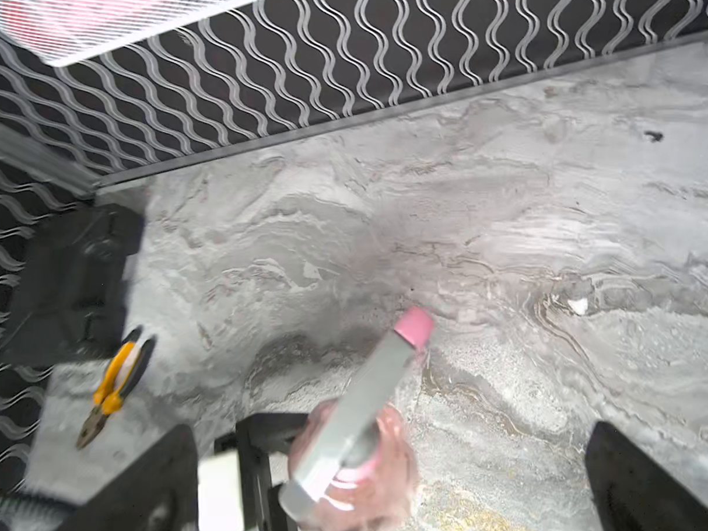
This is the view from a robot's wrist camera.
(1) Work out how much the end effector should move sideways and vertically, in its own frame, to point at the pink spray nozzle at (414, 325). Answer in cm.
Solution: Shift 0.8 cm to the right and 3.4 cm down.
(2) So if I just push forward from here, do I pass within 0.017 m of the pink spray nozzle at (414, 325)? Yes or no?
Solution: no
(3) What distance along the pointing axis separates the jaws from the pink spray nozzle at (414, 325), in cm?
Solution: 8.3 cm more.
